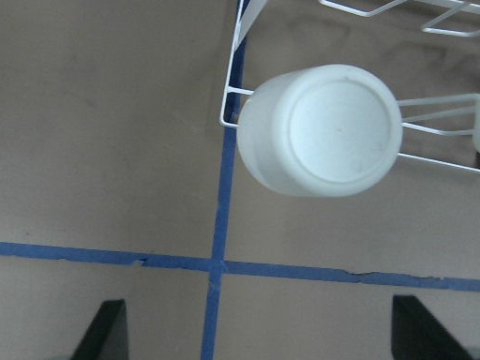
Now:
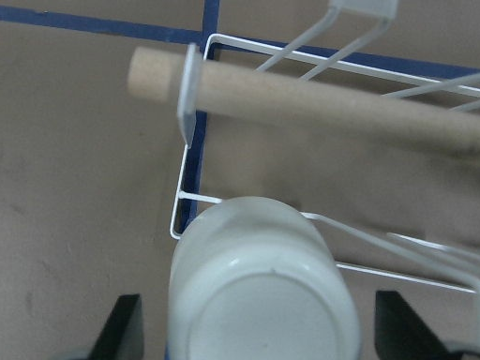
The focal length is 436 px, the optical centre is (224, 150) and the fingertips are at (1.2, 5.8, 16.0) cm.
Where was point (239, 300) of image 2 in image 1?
[322, 99]
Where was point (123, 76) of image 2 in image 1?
out of view
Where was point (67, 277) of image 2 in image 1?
[135, 160]
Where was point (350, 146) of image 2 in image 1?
[364, 52]
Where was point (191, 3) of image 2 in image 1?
out of view
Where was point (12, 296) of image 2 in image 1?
[89, 175]
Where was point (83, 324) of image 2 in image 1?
[149, 198]
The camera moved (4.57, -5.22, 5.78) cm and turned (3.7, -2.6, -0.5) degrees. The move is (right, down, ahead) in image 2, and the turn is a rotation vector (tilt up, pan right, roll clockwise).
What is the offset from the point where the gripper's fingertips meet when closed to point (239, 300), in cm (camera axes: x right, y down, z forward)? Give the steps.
Same point in image 1: (322, 99)
Lens distortion: small
Corrected for the turn = (322, 99) rotated by (-3.7, 2.6, 0.5) degrees = (343, 128)
Disparity in y = 128 − 300 = -172 px
Pixels from centre = 128 − 150 = -22 px
Depth = (focal length × move down − pixels from centre × move ahead) ÷ disparity = (436 × (-5.22) − (-22) × 5.78) ÷ (-172) = (-2275.92 − (-127.16)) ÷ (-172) = -2148.76 ÷ (-172) = 12.5 cm
Right of the camera = (x − centre x) × depth ÷ focal length = (239 − 224) × 12.5 ÷ 436 = 0.4 cm
Down from the camera = (y − centre y) × depth ÷ focal length = (300 − 150) × 12.5 ÷ 436 = 4.3 cm
From the fingertips = (right, down, depth) − fingertips = (0.4, 4.3, 12.5) − (1.2, 5.8, 16.0) = (-0.8, -1.5, -3.5) cm
If I closed now, would that point be between the fingertips? no
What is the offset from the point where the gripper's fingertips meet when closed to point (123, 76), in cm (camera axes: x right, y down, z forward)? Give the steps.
Same point in image 1: out of view, so can't triangulate
Estimated depth ≈ 28.5 cm
Right of the camera = (x − centre x) × depth ÷ focal length = (123 − 224) × 28.5 ÷ 436 = -6.6 cm
Down from the camera = (y − centre y) × depth ÷ focal length = (76 − 150) × 28.5 ÷ 436 = -4.8 cm
From the fingertips = (right, down, depth) − fingertips = (-6.6, -4.8, 28.5) − (1.2, 5.8, 16.0) = (-7.8, -10.6, 12.5) cm
If I closed now, would that point be between the fingertips? no
